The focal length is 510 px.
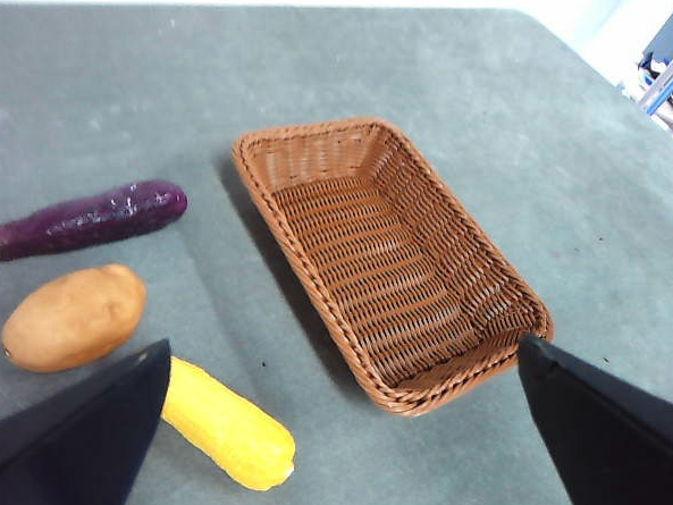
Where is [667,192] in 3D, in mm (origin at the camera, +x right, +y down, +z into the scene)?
(504, -92, 778)

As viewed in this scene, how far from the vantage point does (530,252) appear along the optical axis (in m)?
0.597

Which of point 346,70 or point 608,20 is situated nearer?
point 346,70

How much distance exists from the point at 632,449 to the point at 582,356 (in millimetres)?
482

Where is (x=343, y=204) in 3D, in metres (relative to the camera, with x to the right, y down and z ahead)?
(0.007, -0.051, 0.551)

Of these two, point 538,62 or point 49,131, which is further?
point 538,62

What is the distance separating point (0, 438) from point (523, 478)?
426mm

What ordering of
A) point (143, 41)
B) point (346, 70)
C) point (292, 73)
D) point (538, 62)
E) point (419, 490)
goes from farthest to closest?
point (538, 62) > point (346, 70) > point (292, 73) > point (143, 41) > point (419, 490)

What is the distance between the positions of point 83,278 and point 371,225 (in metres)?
0.284

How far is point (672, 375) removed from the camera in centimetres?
54.2

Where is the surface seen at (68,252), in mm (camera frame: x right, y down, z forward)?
(-219, 0, 429)

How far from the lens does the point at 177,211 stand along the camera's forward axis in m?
0.460

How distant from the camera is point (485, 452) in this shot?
1.402 feet

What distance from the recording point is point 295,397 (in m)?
0.406

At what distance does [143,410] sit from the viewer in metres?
0.114

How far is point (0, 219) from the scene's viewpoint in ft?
1.412

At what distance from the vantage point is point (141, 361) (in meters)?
0.115

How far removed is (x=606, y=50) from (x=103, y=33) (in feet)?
4.084

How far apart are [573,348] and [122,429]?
1.675 ft

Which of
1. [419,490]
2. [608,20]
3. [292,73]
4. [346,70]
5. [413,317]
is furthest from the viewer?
[608,20]

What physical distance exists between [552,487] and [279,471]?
0.782 ft

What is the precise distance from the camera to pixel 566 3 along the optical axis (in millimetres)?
1124

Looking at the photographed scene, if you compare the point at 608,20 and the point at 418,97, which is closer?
the point at 418,97
